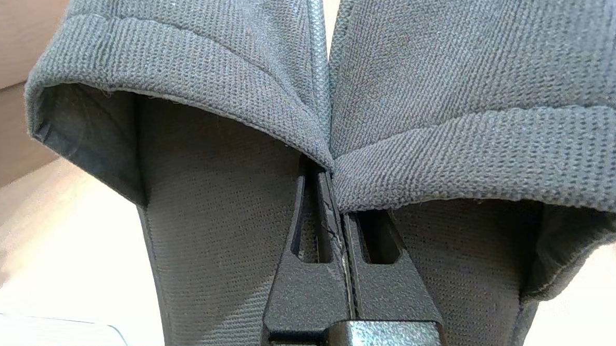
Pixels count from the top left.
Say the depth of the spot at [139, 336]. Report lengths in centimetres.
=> approximately 66.9 centimetres
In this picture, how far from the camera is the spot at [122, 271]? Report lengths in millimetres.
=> approximately 749 millimetres
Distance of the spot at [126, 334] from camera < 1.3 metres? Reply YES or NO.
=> YES
